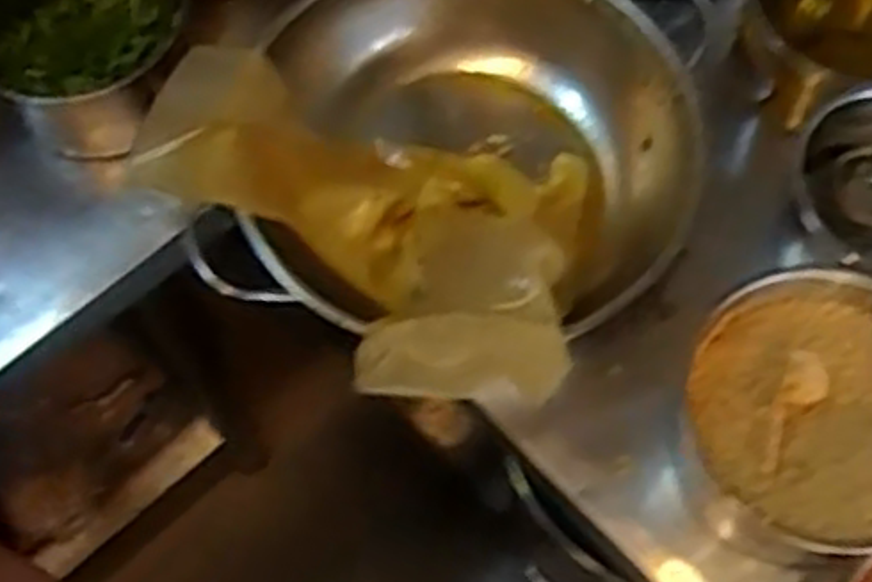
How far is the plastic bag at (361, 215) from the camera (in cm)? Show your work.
Opposite edges: (128, 166), (559, 305)
Real size: about 31.9 cm
Size in pixels = sqrt((559 - 128)^2 + (305 - 166)^2) = 453 px
Focal length: about 1130 px
Depth = focal length * real size / size in pixels = 1130 * 31.9 / 453 = 79.6 cm
